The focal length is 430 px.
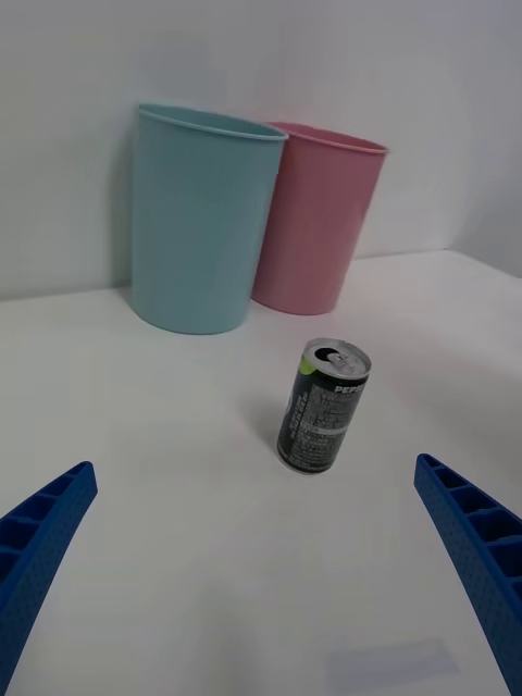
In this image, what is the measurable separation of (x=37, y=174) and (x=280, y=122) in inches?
12.58

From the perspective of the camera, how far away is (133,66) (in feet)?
1.473

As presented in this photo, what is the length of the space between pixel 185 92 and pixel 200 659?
537 millimetres

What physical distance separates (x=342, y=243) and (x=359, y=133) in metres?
0.240

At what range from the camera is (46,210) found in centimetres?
47.5

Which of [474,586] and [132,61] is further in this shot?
[132,61]

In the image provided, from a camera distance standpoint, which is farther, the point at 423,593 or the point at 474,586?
the point at 423,593

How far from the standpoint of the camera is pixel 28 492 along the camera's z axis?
29.4 cm

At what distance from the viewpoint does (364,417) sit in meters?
0.431

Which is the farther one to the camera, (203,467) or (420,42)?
(420,42)

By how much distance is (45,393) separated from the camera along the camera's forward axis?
38.2cm

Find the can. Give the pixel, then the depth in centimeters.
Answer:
(322,408), 31.8 centimeters

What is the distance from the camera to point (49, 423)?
13.87 inches

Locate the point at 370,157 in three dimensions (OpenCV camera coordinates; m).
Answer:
(0.129, -0.224, 0.494)

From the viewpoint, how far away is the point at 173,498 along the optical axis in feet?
1.022

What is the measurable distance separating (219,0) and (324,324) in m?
0.392

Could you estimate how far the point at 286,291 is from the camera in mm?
581

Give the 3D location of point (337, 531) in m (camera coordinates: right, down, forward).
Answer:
(0.057, 0.133, 0.312)
